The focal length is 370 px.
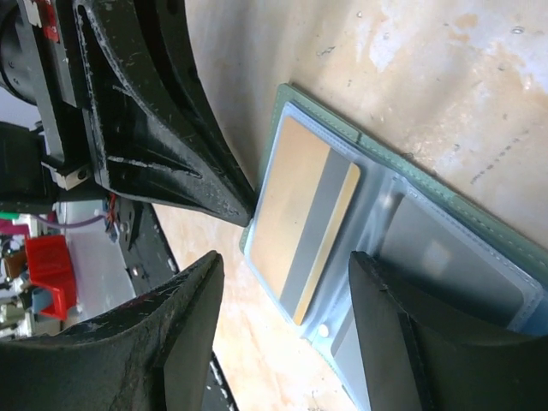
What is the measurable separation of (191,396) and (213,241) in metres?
0.17

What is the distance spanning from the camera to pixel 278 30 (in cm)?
18.5

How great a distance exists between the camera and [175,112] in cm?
18.0

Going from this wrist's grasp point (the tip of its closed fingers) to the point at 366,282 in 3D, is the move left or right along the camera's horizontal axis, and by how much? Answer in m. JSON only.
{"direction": "right", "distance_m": 0.024}

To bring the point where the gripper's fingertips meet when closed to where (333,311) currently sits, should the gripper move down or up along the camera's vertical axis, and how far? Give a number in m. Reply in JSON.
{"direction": "down", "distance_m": 0.025}

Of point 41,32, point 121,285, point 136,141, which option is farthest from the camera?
point 121,285

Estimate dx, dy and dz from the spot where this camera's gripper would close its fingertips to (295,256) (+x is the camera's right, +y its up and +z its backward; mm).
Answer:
(4, -2, -23)

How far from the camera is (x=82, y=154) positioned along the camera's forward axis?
0.20 m

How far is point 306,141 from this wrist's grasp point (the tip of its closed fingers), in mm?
51

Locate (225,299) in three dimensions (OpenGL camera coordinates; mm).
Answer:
(-34, -66, -262)

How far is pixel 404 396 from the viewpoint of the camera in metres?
0.08

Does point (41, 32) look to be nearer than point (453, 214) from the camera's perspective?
No

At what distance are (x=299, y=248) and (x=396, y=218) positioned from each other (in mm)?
55

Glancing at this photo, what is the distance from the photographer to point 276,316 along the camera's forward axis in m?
0.21

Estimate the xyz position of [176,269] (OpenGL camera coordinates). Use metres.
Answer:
(-0.086, -0.057, -0.337)

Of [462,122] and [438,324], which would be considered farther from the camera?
[462,122]

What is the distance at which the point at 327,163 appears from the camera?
0.487ft

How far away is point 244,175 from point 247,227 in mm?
32

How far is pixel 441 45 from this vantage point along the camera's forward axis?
116mm

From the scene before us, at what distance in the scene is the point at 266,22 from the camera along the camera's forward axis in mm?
192

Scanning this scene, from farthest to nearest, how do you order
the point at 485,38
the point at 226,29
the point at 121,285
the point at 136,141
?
the point at 121,285
the point at 226,29
the point at 136,141
the point at 485,38

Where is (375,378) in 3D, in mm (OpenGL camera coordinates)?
(29, -50, -105)

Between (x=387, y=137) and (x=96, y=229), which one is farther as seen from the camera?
(x=96, y=229)

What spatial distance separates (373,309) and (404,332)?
29 mm

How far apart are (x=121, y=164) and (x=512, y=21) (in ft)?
0.61

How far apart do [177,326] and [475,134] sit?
0.332ft

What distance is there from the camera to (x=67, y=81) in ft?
0.55
